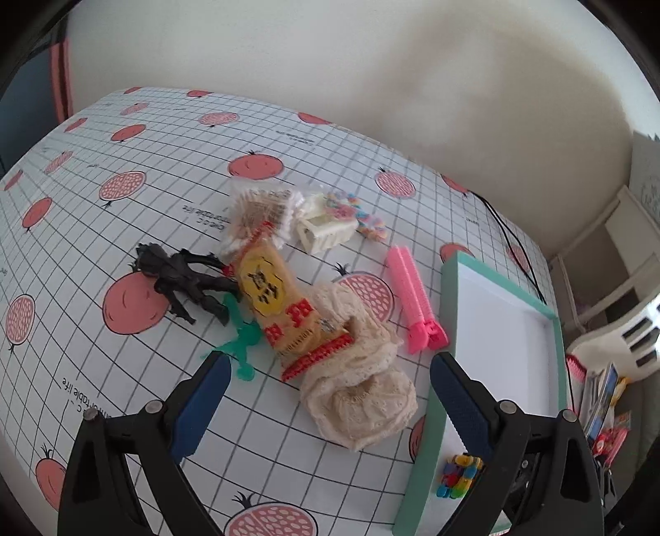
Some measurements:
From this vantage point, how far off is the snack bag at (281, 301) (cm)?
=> Roughly 16 centimeters from the viewpoint.
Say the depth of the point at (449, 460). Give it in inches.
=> The camera is 7 inches from the point at (449, 460).
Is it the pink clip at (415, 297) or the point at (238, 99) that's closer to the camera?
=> The pink clip at (415, 297) sits closer.
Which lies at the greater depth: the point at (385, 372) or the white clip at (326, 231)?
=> The white clip at (326, 231) is deeper.
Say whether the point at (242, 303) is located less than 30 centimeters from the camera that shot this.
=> yes
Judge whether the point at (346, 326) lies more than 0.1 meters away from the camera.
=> yes
